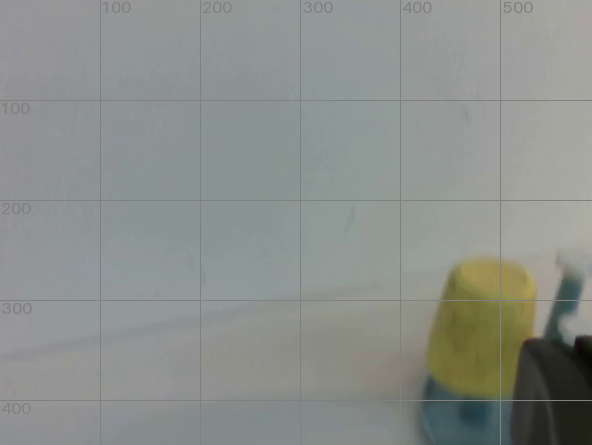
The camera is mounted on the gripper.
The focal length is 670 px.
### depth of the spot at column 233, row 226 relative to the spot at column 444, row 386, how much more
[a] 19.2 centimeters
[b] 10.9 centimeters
b

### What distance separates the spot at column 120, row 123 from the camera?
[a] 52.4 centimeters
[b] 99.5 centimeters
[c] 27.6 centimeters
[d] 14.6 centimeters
a

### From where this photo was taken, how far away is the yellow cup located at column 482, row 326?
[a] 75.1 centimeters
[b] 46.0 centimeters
b

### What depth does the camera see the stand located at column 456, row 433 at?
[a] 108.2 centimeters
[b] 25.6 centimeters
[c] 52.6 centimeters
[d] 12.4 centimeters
c

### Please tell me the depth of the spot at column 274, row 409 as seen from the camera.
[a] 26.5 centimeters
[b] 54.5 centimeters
b

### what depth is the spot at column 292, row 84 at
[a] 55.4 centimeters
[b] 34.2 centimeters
a

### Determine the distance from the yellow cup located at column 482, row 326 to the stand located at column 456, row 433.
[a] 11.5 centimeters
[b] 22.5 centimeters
a

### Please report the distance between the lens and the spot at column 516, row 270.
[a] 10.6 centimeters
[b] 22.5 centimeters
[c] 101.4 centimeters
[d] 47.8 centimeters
d

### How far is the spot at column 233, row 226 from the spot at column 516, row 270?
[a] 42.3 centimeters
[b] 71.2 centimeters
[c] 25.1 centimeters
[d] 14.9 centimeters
c

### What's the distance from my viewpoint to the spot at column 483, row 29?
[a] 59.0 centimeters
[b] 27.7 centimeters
a

